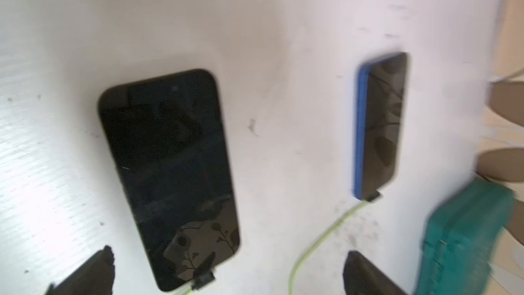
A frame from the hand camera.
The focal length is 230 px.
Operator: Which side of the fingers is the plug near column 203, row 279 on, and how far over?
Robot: left 2.1 cm
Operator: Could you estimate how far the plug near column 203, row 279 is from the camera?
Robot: 18.7 cm
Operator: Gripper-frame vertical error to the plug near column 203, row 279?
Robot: down 9.6 cm
